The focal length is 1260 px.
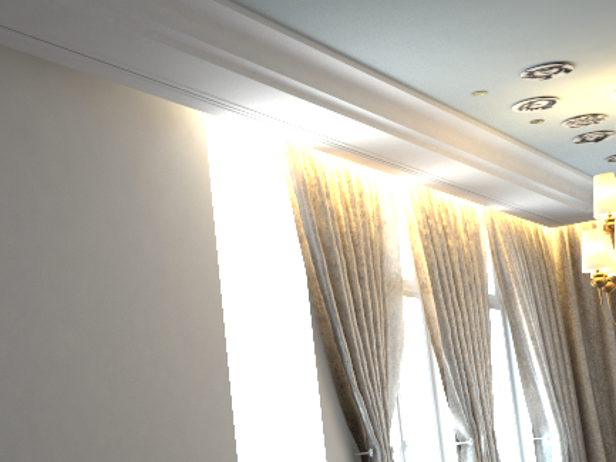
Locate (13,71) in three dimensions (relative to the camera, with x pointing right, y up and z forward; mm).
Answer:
(-1845, 996, 7922)

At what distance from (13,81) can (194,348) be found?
239 cm

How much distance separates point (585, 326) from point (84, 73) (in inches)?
374

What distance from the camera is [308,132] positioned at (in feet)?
33.9

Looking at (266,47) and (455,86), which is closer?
(266,47)

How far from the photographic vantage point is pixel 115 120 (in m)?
8.79

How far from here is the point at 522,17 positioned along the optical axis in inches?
350

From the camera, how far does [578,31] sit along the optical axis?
9.34 meters

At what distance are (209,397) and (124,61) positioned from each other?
258 centimetres

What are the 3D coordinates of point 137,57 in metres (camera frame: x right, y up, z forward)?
(-1.08, 1.10, 8.03)

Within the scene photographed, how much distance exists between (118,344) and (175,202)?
136cm

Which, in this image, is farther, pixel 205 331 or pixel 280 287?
pixel 280 287

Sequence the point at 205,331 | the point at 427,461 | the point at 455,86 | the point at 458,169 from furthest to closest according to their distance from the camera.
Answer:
1. the point at 427,461
2. the point at 458,169
3. the point at 455,86
4. the point at 205,331

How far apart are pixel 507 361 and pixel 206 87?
24.9ft

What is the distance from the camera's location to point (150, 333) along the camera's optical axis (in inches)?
342

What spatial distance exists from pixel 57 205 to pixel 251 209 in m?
3.28

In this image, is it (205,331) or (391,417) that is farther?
(391,417)

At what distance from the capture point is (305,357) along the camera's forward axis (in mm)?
10727

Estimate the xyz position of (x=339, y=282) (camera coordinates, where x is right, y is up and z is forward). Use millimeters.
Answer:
(271, -447, 10949)

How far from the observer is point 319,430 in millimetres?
10586

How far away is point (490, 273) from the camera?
50.7 ft

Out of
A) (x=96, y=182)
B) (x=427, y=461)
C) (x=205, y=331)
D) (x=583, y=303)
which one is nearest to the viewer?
(x=96, y=182)

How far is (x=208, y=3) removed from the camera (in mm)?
7821
